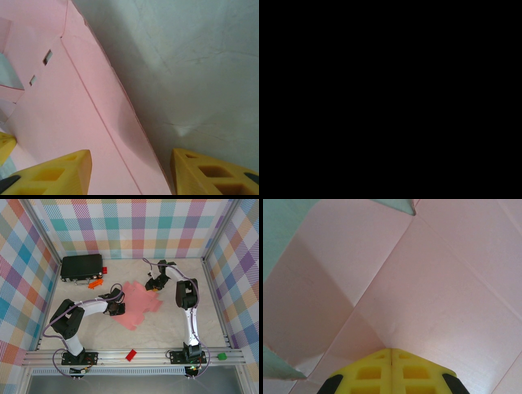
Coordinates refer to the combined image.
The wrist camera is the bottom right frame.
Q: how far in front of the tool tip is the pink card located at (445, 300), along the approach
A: 2.0 cm
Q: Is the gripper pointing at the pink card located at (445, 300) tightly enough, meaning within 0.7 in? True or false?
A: False
